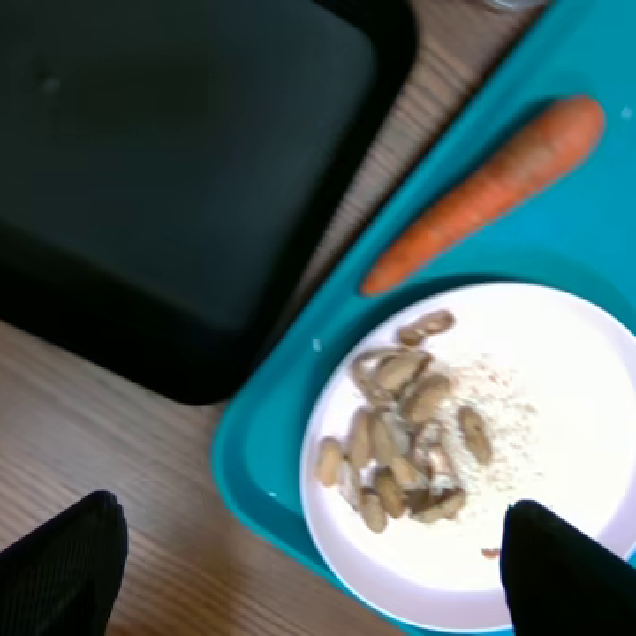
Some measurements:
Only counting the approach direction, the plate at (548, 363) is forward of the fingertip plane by 17.5 cm.
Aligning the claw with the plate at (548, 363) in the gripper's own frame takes 11.6 cm right and 7.2 cm down.
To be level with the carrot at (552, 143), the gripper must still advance 18.0 cm.
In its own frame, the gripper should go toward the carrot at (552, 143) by 10.0 cm right and 3.2 cm up.
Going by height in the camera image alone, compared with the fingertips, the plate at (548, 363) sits higher.
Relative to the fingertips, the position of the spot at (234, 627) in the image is lower.
